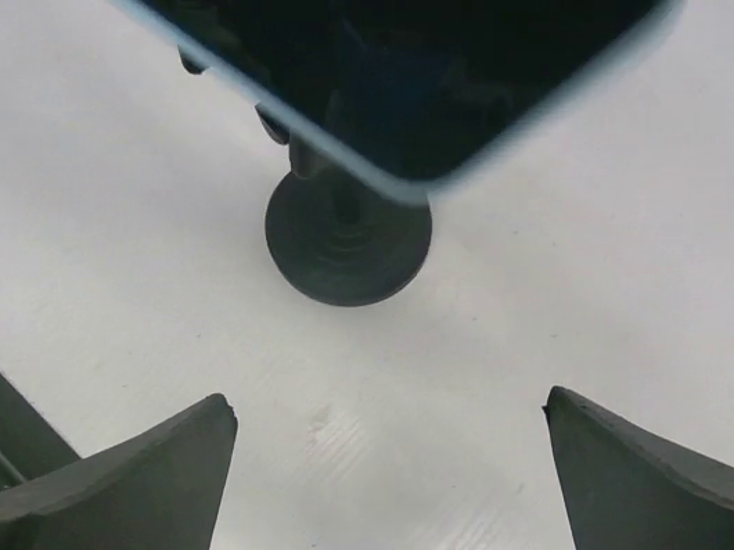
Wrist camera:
Question: After a 10 mm push forward along its pointing axis, is the end effector still shy of the phone?
Answer: Yes.

Question: how far left-right is the phone relative to the hand
Answer: Maybe 3 mm to the right.

